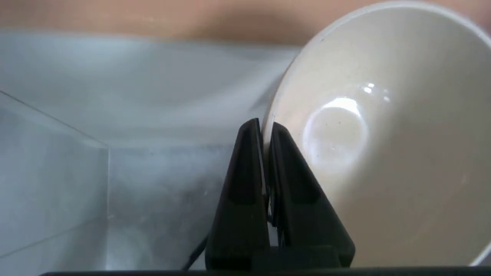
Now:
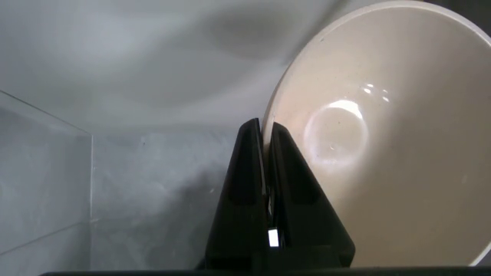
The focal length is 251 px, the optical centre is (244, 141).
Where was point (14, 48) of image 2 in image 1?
[84, 108]
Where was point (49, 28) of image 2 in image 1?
[108, 100]
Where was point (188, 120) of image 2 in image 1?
[188, 139]
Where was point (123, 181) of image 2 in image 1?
[134, 185]
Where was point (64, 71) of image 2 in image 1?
[107, 115]
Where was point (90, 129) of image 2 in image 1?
[111, 144]
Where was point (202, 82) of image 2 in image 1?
[197, 119]
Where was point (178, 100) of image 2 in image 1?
[181, 128]
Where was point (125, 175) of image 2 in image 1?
[136, 180]
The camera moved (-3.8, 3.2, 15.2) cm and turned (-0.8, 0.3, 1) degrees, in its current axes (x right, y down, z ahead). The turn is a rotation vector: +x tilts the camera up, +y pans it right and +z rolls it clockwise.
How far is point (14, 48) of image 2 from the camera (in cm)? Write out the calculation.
Same point in image 1: (84, 108)
Lens distortion: small
Corrected for the turn = (84, 108) rotated by (0.8, -0.3, -1) degrees = (81, 107)
Disparity in x = 81 - 14 = 67 px
Pixels from centre = 81 - 244 = -163 px
Depth = (focal length * move right - pixels from centre * move ahead) / disparity = (251 * (-3.8) - (-163) * 15.2) / 67 = (-953.8 - (-2477.6)) / 67 = 1523.8 / 67 = 22.7 cm
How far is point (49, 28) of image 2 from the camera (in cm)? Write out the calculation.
Same point in image 1: (108, 100)
Lens distortion: small
Corrected for the turn = (108, 100) rotated by (0.8, -0.3, -1) degrees = (105, 99)
Disparity in y = 99 - 28 = 71 px
Pixels from centre = 99 - 141 = -42 px
Depth = (focal length * move down - pixels from centre * move ahead) / disparity = (251 * 3.2 - (-42) * 15.2) / 71 = (803.2 - (-638.4)) / 71 = 1441.6 / 71 = 20.3 cm
